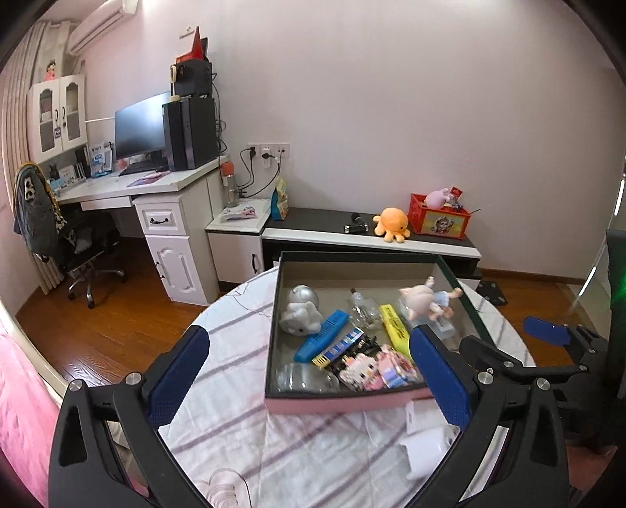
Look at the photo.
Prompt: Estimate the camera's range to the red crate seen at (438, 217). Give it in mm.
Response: 1151 millimeters

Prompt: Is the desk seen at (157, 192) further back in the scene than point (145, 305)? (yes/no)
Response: no

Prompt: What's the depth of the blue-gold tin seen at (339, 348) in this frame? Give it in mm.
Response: 273 millimeters

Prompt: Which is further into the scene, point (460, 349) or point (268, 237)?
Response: point (268, 237)

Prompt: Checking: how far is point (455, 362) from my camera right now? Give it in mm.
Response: 73 millimeters

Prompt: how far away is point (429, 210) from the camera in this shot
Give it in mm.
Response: 1139 millimeters

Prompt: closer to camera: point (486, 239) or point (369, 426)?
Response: point (369, 426)

